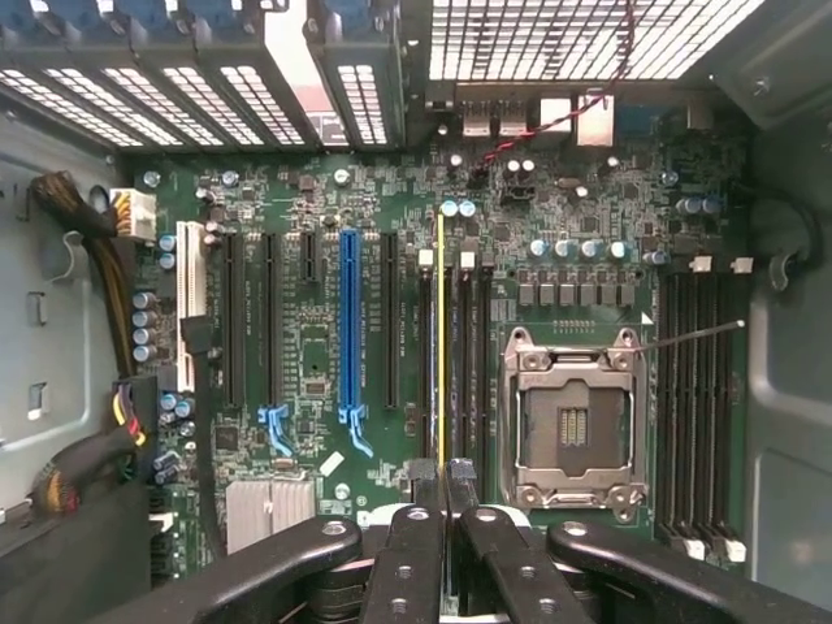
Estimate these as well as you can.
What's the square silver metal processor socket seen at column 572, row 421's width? approximately 7.8 centimetres
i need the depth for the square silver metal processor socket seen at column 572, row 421 approximately 26.5 centimetres
